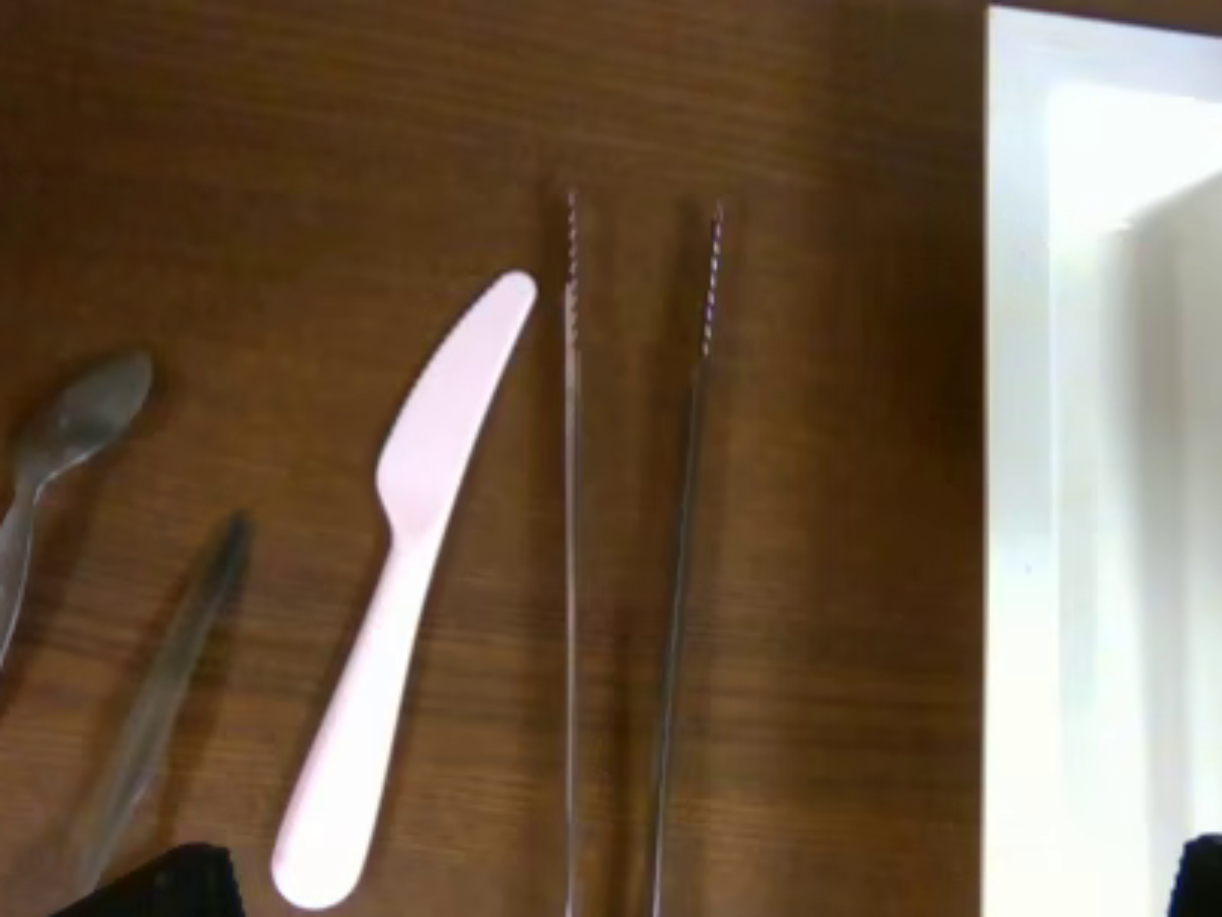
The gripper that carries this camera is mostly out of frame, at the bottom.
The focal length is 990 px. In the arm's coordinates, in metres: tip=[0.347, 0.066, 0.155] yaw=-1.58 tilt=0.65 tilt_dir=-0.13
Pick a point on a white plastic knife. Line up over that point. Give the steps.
White plastic knife: at (440, 425)
Going straight down, the gripper lands at: (648, 794)
Error right in the image ≈ -0.059 m
Error up in the image ≈ 0.096 m
Image right, in the arm's axes = (cos(yaw), sin(yaw)) = (cos(-1.58), sin(-1.58)) = (-0.009, -1.000)
Image up, in the arm's axes = (-sin(yaw), cos(yaw)) = (1.000, -0.009)
Move = error right × image right + error up × image up = -0.059 × (-0.009, -1.000) + 0.096 × (1.000, -0.009) = (0.097, 0.058) m
Goal = tip + move = (0.347, 0.066) + (0.097, 0.058) = (0.444, 0.124) m
Distance to move = √(0.097² + 0.058²) = 0.113 m
Lined up before the move (within 0.02 m)? 0.113 ≥ 0.02, so no
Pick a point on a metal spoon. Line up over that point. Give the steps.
Metal spoon: at (89, 413)
Going straight down, the gripper lands at: (648, 794)
Error right in the image ≈ -0.149 m
Error up in the image ≈ 0.096 m
Image right, in the arm's axes = (cos(yaw), sin(yaw)) = (cos(-1.58), sin(-1.58)) = (-0.009, -1.000)
Image up, in the arm's axes = (-sin(yaw), cos(yaw)) = (1.000, -0.009)
Move = error right × image right + error up × image up = -0.149 × (-0.009, -1.000) + 0.096 × (1.000, -0.009) = (0.097, 0.148) m
Goal = tip + move = (0.347, 0.066) + (0.097, 0.148) = (0.444, 0.214) m
Distance to move = √(0.097² + 0.148²) = 0.177 m
Lined up before the move (within 0.02 m)? 0.177 ≥ 0.02, so no
